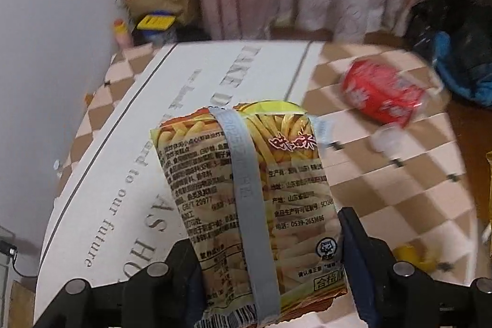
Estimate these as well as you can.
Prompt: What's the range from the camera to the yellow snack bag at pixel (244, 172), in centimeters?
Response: 9.4 centimeters from the camera.

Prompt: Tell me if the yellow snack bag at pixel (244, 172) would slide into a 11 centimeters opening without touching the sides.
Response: yes

